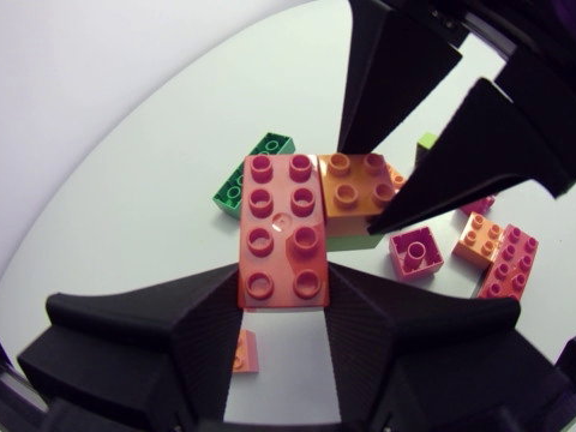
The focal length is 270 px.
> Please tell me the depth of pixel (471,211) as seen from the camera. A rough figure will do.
approximately 19 centimeters
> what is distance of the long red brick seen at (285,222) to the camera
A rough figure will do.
approximately 10 centimeters
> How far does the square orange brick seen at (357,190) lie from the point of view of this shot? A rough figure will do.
approximately 10 centimeters
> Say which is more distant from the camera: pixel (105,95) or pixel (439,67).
pixel (105,95)
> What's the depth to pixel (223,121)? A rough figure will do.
approximately 36 centimeters
